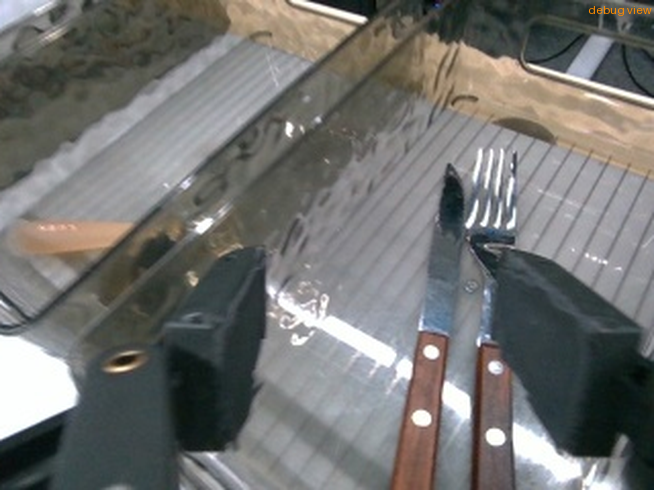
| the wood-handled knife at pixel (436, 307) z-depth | 20.2 cm. |
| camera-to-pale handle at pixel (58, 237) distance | 23.9 cm. |
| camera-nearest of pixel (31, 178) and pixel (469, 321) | Pixel (469, 321). |
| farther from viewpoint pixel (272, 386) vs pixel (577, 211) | Pixel (577, 211). |
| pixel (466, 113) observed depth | 27.9 cm. |
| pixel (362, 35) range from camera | 21.2 cm. |
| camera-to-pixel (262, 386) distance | 19.6 cm. |
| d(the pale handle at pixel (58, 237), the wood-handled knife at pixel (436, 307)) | 19.9 cm. |
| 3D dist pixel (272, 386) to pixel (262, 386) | 0.5 cm. |
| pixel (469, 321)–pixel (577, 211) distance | 8.7 cm. |
